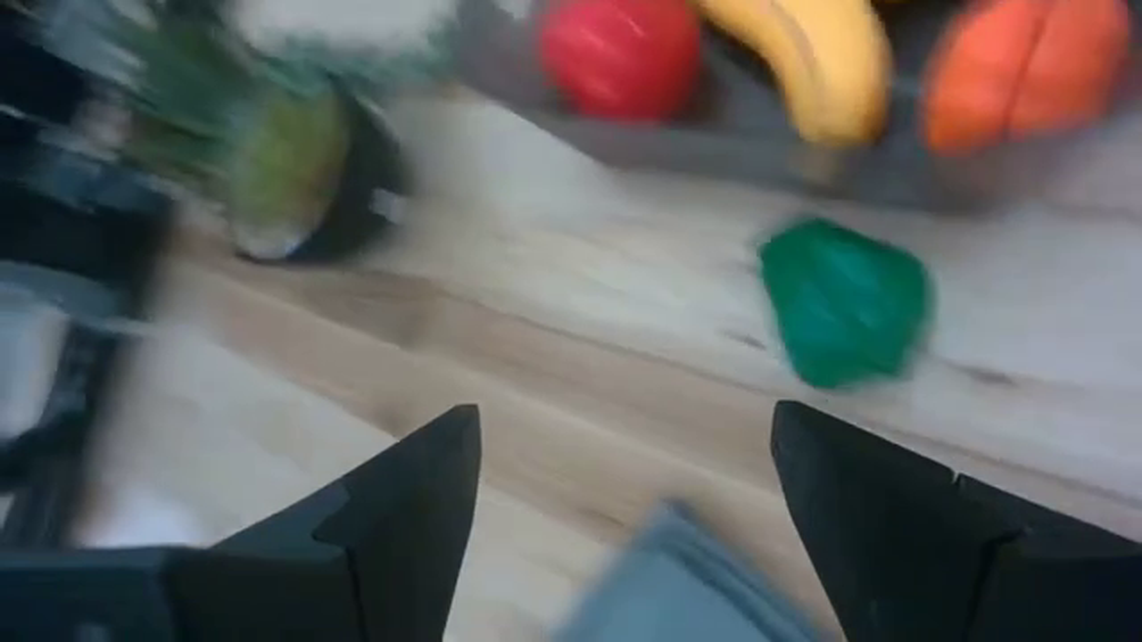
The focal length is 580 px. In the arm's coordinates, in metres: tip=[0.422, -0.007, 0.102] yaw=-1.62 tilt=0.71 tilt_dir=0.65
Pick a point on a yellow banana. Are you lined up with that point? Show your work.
Yellow banana: pixel (818, 38)
Going straight down, the gripper lands at: (759, 422)
Error right in the picture ≈ 0.032 m
Error up in the picture ≈ 0.121 m
Picture right, in the arm's axes = (cos(yaw), sin(yaw)) = (cos(-1.62), sin(-1.62)) = (-0.049, -0.999)
Picture up, in the arm's axes = (-sin(yaw), cos(yaw)) = (0.999, -0.049)
Move = error right * picture right + error up * picture up = 0.032 * (-0.049, -0.999) + 0.121 * (0.999, -0.049) = (0.119, -0.038) m
New position = tip + move = (0.422, -0.007) + (0.119, -0.038) = (0.541, -0.045) m
Length of the move = sqrt(0.119^2 + (-0.038)^2) = 0.125 m
Lined up (within 0.02 m)? 0.125 >= 0.02, so no
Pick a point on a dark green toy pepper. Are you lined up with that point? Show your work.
Dark green toy pepper: pixel (846, 282)
Going straight down, the gripper lands at: (759, 422)
Error right in the picture ≈ 0.035 m
Error up in the picture ≈ 0.039 m
Picture right, in the arm's axes = (cos(yaw), sin(yaw)) = (cos(-1.62), sin(-1.62)) = (-0.049, -0.999)
Picture up, in the arm's axes = (-sin(yaw), cos(yaw)) = (0.999, -0.049)
Move = error right * picture right + error up * picture up = 0.035 * (-0.049, -0.999) + 0.039 * (0.999, -0.049) = (0.037, -0.037) m
New position = tip + move = (0.422, -0.007) + (0.037, -0.037) = (0.459, -0.044) m
Length of the move = sqrt(0.037^2 + (-0.037)^2) = 0.052 m
Lined up (within 0.02 m)? 0.052 >= 0.02, so no
